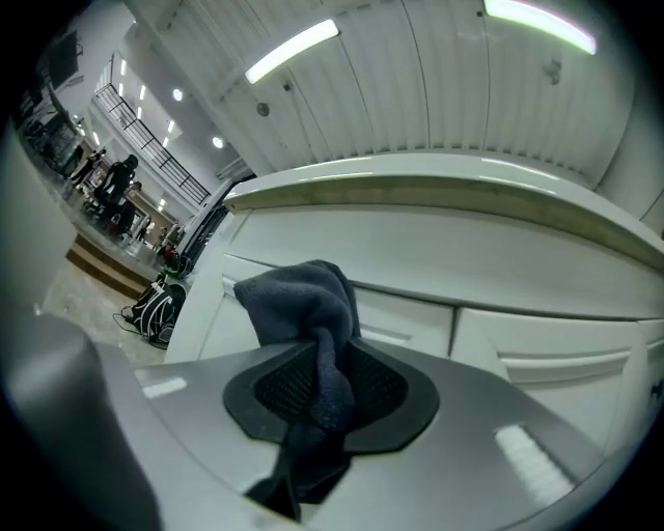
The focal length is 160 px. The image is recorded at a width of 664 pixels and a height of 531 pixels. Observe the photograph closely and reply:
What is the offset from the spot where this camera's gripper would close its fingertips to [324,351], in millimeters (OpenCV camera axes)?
(0, 6, -11)

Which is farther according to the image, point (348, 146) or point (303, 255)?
point (348, 146)

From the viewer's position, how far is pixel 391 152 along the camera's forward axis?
5.960ft

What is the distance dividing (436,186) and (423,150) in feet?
7.472

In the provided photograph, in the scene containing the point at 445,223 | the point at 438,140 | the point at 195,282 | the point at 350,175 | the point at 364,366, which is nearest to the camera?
the point at 364,366

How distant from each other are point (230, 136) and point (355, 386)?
3.294 meters

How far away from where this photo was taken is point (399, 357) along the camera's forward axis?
7.1cm

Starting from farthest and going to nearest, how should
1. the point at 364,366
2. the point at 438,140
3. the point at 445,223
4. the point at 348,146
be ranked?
1. the point at 348,146
2. the point at 438,140
3. the point at 445,223
4. the point at 364,366

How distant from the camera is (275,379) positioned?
61 millimetres

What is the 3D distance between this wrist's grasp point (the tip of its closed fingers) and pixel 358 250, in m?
0.076

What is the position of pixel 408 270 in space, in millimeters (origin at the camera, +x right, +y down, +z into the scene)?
(58, 6, 115)

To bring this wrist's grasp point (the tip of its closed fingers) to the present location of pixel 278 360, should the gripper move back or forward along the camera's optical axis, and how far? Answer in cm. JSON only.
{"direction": "back", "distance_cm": 3.7}

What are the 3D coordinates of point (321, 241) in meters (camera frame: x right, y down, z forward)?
(-0.013, -0.021, 0.157)

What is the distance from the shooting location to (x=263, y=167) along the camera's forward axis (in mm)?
2549

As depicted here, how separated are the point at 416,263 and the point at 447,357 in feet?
0.232

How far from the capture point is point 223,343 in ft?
0.453

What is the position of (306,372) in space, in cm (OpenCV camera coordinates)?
(-1.8, 7.1, 8.7)

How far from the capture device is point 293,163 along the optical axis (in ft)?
8.087

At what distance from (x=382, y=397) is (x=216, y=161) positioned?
6.468 m

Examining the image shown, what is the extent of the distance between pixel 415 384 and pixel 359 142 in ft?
8.202

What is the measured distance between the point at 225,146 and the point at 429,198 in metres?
6.313

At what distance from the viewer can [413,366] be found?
0.201 ft

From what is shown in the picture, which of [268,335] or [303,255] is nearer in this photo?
[268,335]

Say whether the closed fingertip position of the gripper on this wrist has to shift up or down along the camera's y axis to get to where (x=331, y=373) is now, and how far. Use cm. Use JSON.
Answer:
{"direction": "down", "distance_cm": 2.2}

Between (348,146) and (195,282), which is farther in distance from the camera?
(348,146)

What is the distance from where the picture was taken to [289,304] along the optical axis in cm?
9.7

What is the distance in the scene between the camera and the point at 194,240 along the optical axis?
348.3 centimetres
